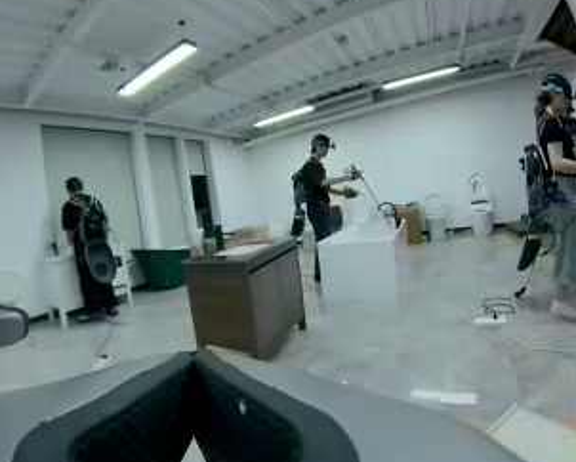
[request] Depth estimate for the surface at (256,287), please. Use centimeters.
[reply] 161.2
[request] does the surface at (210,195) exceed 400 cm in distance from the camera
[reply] Yes
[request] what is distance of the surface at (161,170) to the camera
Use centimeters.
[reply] 451.9
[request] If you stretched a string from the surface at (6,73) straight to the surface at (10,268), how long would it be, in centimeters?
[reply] 221.5
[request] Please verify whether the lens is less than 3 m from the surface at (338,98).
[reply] No
